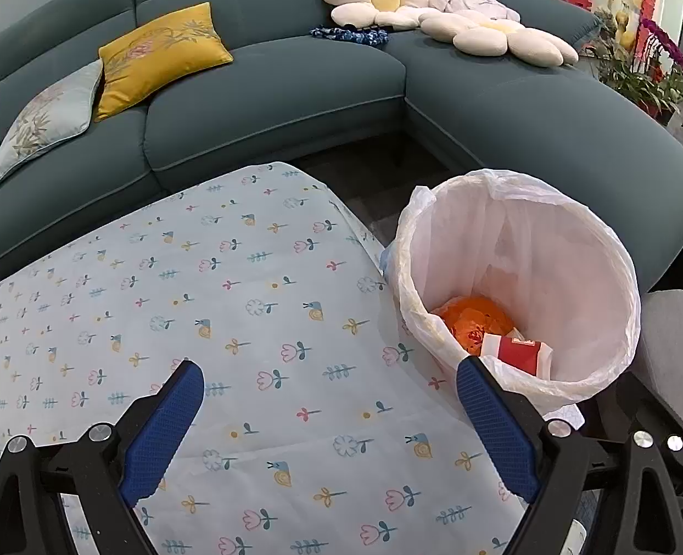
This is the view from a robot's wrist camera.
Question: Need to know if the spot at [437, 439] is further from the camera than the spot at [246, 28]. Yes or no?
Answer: no

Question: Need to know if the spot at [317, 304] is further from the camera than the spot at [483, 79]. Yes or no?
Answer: no

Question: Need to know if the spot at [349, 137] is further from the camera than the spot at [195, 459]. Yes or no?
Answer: yes

